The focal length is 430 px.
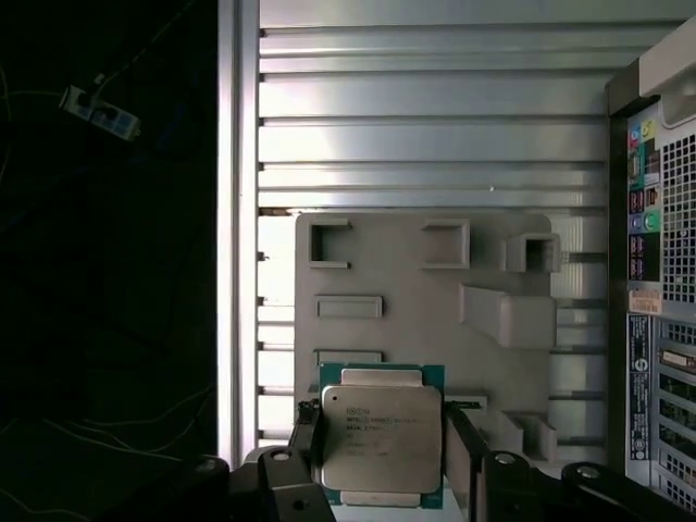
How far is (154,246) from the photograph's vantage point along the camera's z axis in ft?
3.975

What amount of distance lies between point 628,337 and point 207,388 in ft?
3.631

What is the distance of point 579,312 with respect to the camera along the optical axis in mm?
367

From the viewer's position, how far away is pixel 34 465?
1.261m

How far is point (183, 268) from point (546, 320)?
44.64 inches

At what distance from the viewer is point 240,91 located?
0.387 meters

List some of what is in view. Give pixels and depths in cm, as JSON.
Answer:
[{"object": "cpu", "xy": [381, 438], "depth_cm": 15.1}, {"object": "grey holder plate", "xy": [424, 306], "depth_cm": 36.8}, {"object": "ribbed metal desk", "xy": [435, 131], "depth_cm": 37.3}, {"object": "computer case", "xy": [658, 273], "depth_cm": 31.2}]

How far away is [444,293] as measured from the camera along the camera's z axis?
36.7cm

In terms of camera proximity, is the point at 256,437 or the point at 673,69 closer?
the point at 673,69

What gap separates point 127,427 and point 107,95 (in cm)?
95.4

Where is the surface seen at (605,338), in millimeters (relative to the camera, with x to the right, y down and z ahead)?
(216, 58, 356)

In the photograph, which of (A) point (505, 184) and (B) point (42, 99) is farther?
(B) point (42, 99)

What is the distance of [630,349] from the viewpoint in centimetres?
34.8

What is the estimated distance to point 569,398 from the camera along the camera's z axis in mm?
370

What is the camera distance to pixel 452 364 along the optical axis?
36.8 cm

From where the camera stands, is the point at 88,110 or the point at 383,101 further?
the point at 88,110

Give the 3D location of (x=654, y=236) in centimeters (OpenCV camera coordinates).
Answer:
(22.9, -2.4, 31.7)

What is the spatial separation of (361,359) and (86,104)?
1.256 metres
